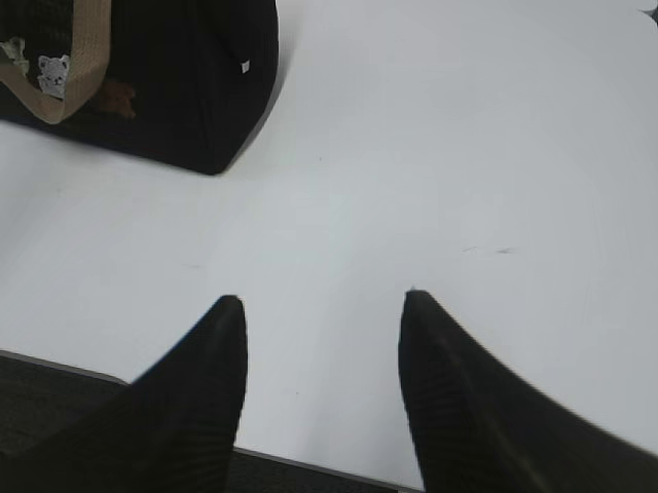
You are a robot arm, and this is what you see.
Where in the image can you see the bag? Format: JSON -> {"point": [175, 72]}
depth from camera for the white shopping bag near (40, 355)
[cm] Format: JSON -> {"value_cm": null}
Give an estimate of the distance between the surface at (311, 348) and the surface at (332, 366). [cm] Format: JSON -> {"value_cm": 1.9}
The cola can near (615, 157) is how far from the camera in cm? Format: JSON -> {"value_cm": null}
